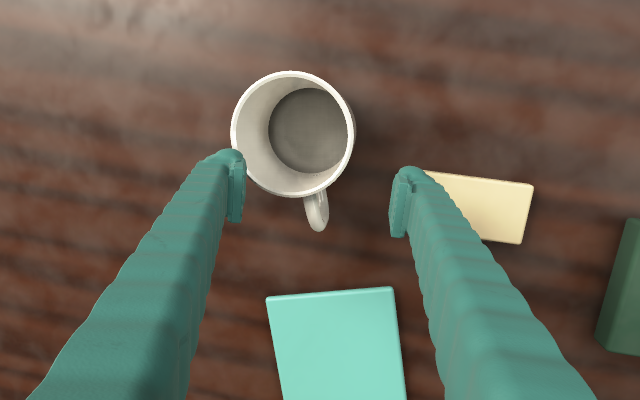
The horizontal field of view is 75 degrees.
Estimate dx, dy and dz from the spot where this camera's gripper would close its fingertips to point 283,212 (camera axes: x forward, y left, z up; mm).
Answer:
(104, 35, -19)

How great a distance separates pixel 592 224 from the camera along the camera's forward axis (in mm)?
372

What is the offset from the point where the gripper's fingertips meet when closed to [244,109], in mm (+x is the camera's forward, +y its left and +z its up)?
(3, 55, 60)

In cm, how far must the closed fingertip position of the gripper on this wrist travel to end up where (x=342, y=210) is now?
10.0

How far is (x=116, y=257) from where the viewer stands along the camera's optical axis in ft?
1.448

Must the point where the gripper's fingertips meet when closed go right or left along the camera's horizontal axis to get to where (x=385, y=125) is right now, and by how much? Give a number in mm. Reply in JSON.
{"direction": "right", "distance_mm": 61}

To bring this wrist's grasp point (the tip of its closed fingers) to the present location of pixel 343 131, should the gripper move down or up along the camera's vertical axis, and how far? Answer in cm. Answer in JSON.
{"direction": "up", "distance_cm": 5.6}

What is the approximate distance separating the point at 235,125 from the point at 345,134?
11.5cm

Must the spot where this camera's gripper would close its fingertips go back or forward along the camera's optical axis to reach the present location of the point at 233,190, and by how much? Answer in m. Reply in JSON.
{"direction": "back", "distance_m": 0.036}

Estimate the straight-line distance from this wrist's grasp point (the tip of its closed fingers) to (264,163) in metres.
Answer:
0.068

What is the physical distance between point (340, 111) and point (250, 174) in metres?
0.115

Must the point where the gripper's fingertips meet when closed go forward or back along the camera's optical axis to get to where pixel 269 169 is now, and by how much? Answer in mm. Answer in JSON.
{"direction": "forward", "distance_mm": 43}

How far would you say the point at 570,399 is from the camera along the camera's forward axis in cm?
8.2

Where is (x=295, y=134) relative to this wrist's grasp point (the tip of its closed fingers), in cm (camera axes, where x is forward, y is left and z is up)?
(8.1, 2.2, 5.4)

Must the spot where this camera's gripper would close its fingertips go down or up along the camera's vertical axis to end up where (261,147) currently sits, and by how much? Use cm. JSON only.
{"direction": "up", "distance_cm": 3.9}

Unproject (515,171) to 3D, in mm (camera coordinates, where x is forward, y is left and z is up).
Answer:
(372, -175, 26)

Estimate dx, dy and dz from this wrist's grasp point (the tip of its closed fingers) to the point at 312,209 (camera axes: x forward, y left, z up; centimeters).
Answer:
(1.5, 0.5, -1.4)

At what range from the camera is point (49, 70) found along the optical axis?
0.409 metres

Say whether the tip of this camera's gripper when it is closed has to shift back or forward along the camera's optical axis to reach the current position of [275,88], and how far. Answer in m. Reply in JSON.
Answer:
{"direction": "forward", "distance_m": 0.024}

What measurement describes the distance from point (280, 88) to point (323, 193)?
9.8 cm
